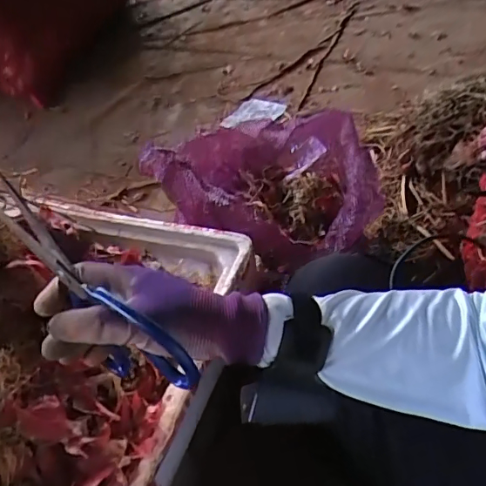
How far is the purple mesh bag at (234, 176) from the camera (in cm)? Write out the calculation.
Endpoints: (142, 172), (377, 172)
Real span ≈ 38.3 cm
Apparent span = 377 - 142 = 235 px
Focal length ≈ 490 px
Distance = focal length * real span / apparent span = 490 * 38.3 / 235 = 79.9 cm
